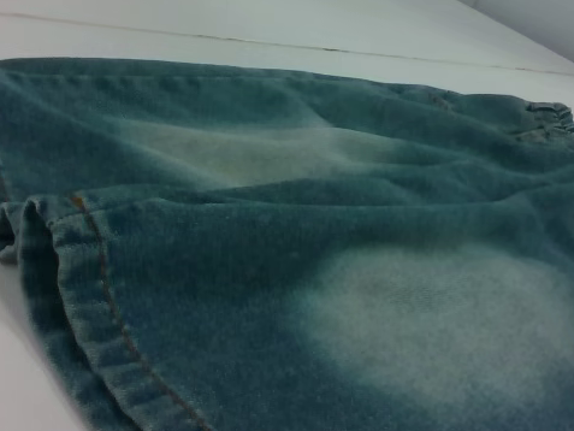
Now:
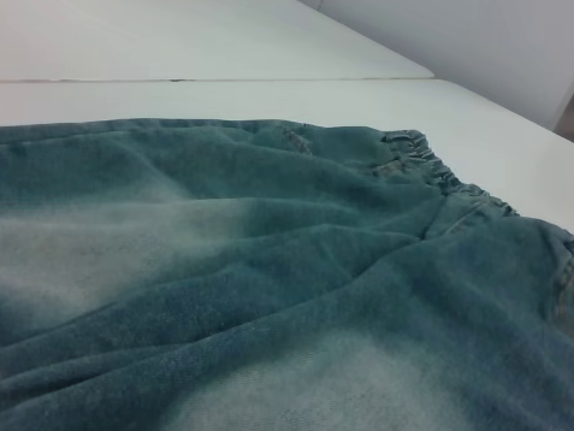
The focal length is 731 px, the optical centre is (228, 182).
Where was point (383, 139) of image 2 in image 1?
[528, 107]
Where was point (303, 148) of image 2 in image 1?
[448, 110]
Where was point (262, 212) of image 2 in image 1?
[407, 150]
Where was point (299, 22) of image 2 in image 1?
[448, 16]
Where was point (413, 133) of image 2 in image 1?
[558, 105]
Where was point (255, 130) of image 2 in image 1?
[400, 91]
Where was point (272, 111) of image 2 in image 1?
[418, 82]
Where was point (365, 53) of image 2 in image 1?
[515, 47]
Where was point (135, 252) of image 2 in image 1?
[293, 163]
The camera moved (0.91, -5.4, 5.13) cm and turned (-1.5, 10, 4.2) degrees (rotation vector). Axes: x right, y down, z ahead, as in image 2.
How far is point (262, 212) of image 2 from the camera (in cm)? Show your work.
Same point in image 1: (407, 150)
Lens distortion: small
Corrected for the turn = (407, 150) rotated by (1.5, -10, -4.2) degrees = (273, 124)
Shift in y = 124 - 212 = -88 px
Pixels from centre = 124 - 182 = -58 px
Depth = (focal length × move down - pixels from centre × move ahead) / shift = (731 × (-5.4) - (-58) × 5.13) / (-88) = (-3947.4 - (-297.54)) / (-88) = -3649.86 / (-88) = 41.5 cm
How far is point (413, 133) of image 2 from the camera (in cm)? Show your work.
Same point in image 1: (558, 105)
Lens distortion: small
Corrected for the turn = (558, 105) rotated by (1.5, -10, -4.2) degrees = (409, 73)
Shift in y = 73 - 133 = -60 px
Pixels from centre = 73 - 182 = -109 px
Depth = (focal length × move down - pixels from centre × move ahead) / shift = (731 × (-5.4) - (-109) × 5.13) / (-60) = (-3947.4 - (-559.17)) / (-60) = -3388.23 / (-60) = 56.5 cm
